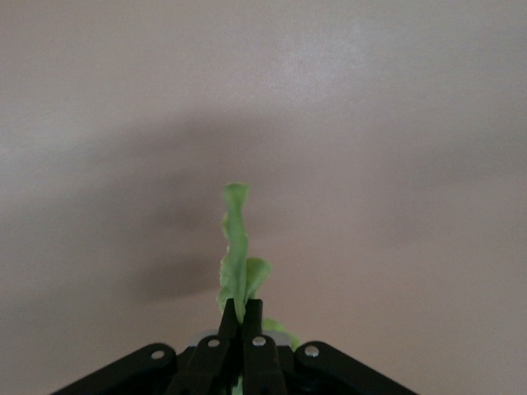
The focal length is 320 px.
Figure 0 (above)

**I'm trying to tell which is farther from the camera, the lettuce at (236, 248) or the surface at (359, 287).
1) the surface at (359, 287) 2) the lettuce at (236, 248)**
1) the surface at (359, 287)

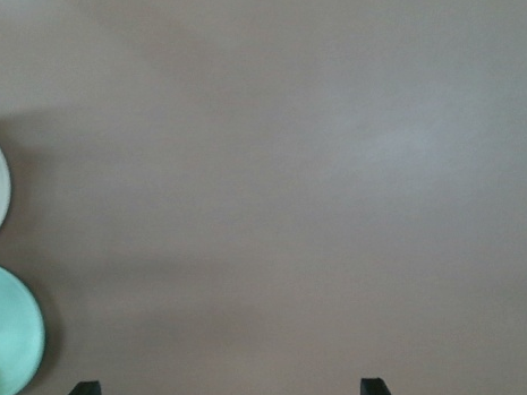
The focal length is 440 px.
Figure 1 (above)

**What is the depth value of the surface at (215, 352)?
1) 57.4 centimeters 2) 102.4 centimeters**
1) 57.4 centimeters

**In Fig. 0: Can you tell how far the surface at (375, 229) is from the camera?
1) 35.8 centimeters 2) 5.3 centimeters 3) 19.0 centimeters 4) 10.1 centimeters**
1) 35.8 centimeters

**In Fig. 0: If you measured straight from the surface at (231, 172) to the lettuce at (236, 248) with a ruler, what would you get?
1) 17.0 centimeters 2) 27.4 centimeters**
1) 17.0 centimeters

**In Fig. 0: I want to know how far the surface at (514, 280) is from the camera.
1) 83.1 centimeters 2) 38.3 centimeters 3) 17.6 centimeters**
2) 38.3 centimeters

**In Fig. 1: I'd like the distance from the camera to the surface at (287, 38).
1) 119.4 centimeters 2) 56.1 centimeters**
2) 56.1 centimeters

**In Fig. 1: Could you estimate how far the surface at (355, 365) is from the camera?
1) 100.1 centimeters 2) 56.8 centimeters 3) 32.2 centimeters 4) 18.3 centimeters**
2) 56.8 centimeters

